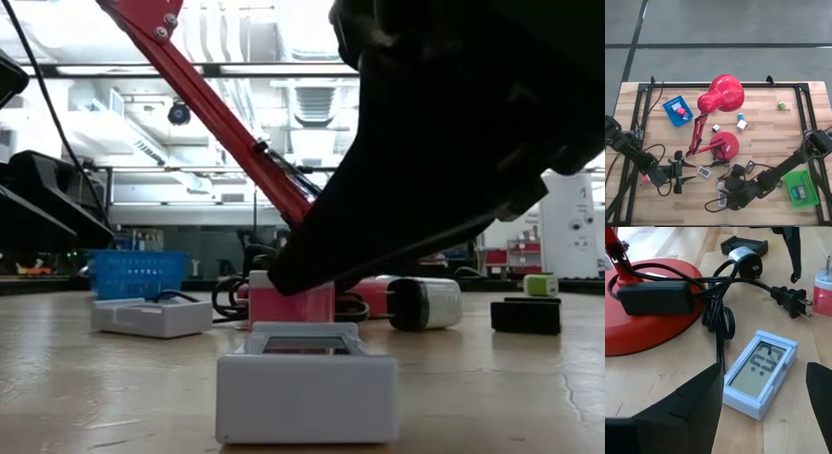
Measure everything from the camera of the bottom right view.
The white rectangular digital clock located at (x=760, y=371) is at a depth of 6 inches.
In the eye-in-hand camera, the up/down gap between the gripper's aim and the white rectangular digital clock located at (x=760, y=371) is 1 inch down.
